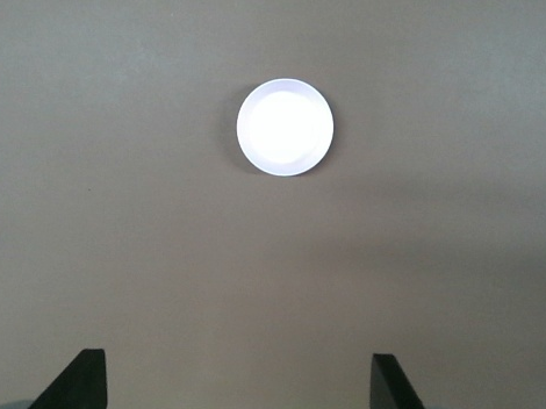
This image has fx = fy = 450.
Any idea how wide the pink bowl is (meters)?
Answer: Roughly 0.126 metres.
Work out how far the pink bowl is from the camera's viewpoint. I need it in meters.
Answer: Roughly 0.596 metres.
